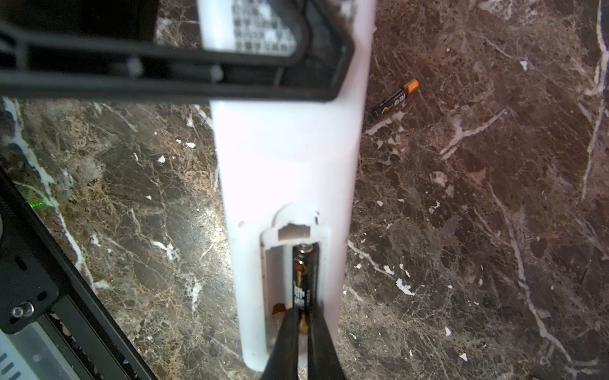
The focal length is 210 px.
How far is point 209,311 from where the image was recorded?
0.209 m

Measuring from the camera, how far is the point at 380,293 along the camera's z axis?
0.205 meters

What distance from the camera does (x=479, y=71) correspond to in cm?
19.6

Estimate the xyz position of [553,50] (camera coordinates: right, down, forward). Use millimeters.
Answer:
(228, -126, 194)

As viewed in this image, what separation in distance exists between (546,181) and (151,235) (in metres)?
0.377

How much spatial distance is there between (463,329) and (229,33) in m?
0.279

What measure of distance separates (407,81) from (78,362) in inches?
16.22

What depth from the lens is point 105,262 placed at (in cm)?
21.0

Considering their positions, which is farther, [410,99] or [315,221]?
[410,99]

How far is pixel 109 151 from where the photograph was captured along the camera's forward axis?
20.6 cm

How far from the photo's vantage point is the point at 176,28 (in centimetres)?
20.0

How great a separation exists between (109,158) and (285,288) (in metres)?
0.222

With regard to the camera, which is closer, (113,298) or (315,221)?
(315,221)

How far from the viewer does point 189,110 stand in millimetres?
203

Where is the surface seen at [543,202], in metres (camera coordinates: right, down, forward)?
(0.226, 0.004, 0.199)

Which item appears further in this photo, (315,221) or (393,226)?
(393,226)

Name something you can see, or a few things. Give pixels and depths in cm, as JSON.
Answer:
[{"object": "marble table", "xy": [494, 230], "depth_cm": 20.1}, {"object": "remote", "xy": [286, 157], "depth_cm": 6.8}]

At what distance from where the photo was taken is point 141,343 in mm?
212
